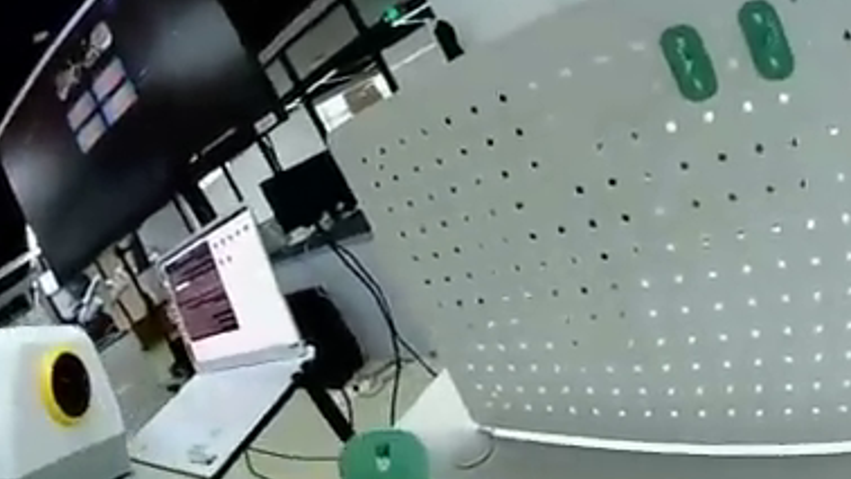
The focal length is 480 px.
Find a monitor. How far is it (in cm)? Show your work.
Position in the image: (219, 277)
Edge pixels: (199, 232), (250, 360)
Span in the image = √((250 − 199)² + (360 − 232)²) = 138 px
Real span ≈ 23.5 cm
Distance = focal length × real span ÷ span in the image = 480 × 23.5 ÷ 138 = 81.7 cm
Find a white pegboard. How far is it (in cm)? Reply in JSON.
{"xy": [755, 288], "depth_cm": 24.1}
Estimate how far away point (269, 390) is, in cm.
67.3
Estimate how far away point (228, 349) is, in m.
0.819
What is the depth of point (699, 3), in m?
0.184
